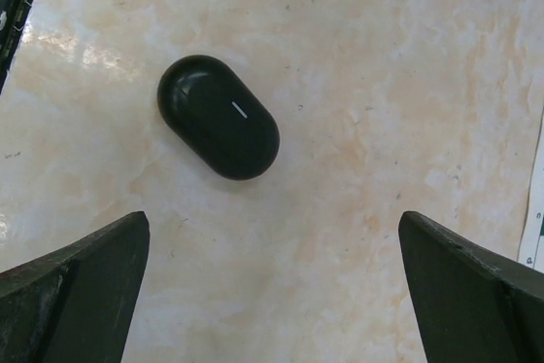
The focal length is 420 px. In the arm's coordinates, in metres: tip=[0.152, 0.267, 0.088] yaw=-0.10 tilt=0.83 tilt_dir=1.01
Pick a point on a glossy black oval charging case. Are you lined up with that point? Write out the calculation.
Glossy black oval charging case: at (211, 110)
Spot straight below the gripper: (210, 184)
Error right in the picture ~ -0.006 m
Error up in the picture ~ 0.038 m
Picture right, in the arm's axes = (cos(yaw), sin(yaw)) = (cos(-0.10), sin(-0.10)) = (0.995, -0.100)
Picture up, in the arm's axes = (-sin(yaw), cos(yaw)) = (0.100, 0.995)
Move = error right * picture right + error up * picture up = -0.006 * (0.995, -0.100) + 0.038 * (0.100, 0.995) = (-0.002, 0.038) m
Goal = tip + move = (0.152, 0.267) + (-0.002, 0.038) = (0.150, 0.305) m
Distance to move = sqrt((-0.002)**2 + 0.038**2) = 0.038 m
Lined up (within 0.02 m)? 0.038 >= 0.02, so no
